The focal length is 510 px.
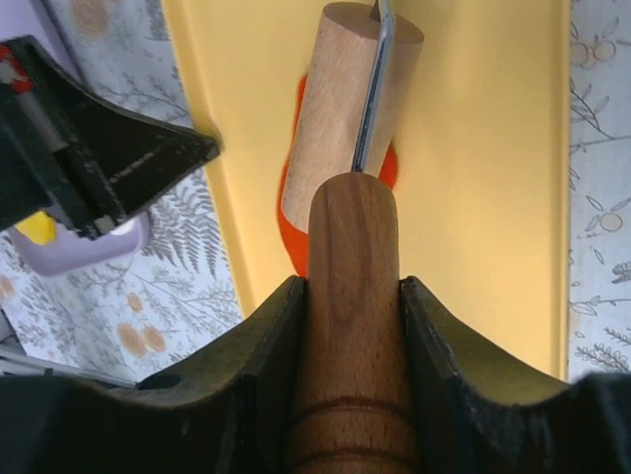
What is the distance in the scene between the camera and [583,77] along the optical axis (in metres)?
0.20

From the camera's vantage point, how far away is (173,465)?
51 millimetres

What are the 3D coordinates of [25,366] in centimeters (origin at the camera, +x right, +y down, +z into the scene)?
(-38.6, 17.3, 71.2)

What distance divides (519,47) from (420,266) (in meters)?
0.13

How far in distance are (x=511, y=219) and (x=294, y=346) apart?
6.80 inches

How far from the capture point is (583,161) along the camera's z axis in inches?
8.53

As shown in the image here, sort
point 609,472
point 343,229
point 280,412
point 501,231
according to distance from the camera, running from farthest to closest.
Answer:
point 501,231, point 343,229, point 280,412, point 609,472

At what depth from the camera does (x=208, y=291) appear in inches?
16.29

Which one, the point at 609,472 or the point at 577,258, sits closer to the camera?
the point at 609,472

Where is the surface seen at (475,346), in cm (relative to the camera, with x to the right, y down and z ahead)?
(2.9, 2.0, 9.0)

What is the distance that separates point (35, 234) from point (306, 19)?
14.97 inches

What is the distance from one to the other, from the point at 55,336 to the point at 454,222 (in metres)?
0.53

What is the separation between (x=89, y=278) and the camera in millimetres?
513

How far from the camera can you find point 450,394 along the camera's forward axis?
2.64 inches

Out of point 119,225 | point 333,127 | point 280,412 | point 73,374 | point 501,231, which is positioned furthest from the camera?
point 73,374

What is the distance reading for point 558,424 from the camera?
0.04 metres

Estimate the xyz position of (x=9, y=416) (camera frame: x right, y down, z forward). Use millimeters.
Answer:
(-20, 12, 35)

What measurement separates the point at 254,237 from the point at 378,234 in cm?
22.0

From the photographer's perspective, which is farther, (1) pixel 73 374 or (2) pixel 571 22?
(1) pixel 73 374

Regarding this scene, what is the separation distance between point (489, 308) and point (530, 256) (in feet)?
0.13

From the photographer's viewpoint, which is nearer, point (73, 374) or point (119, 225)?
point (119, 225)

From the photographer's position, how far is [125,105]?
37.7 cm

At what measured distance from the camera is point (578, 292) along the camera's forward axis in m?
0.24
